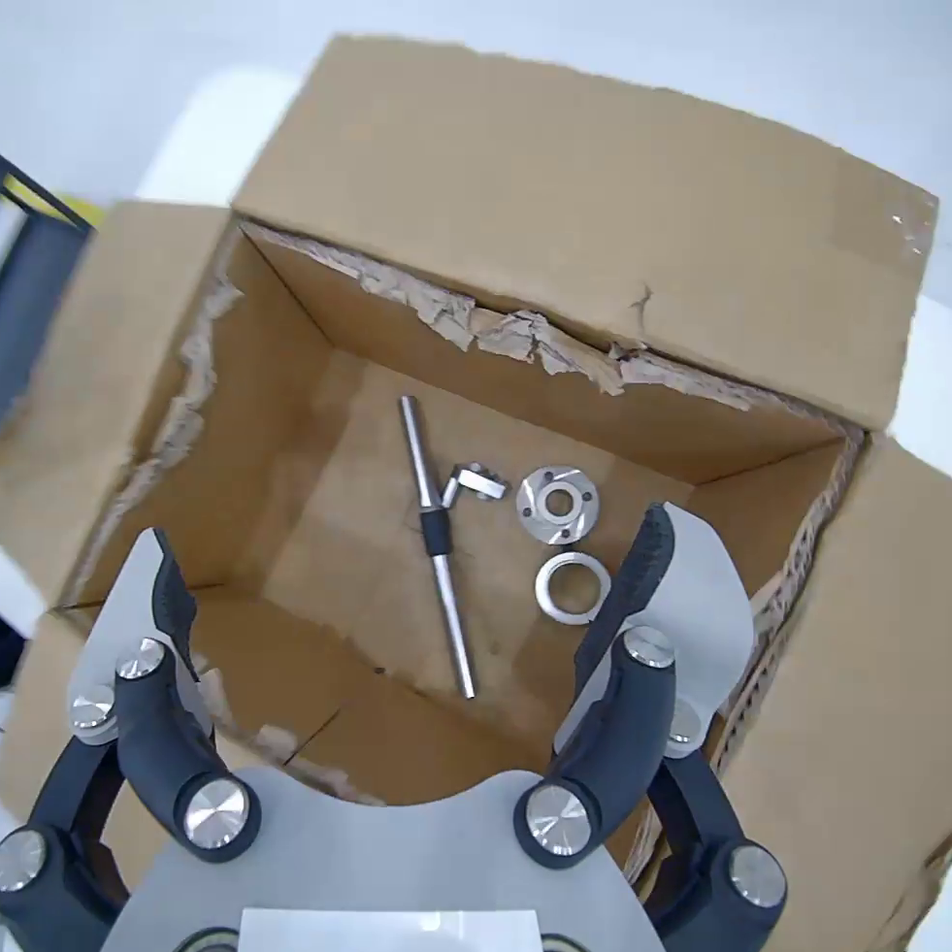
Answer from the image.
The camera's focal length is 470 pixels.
Input: Give me the range from the camera to the round metal flange at <552, 528>.
Output: 327 mm
Input: how wide the round metal flange at <552, 528> is?
Output: 57 mm
Input: Please compare the long shiny metal rod at <427, 492> and the cardboard box at <660, 293> and say which is nearer to the camera.
Output: the cardboard box
Input: Now find how far the long shiny metal rod at <427, 492> is from the cardboard box at <660, 293>.
Output: 201 mm
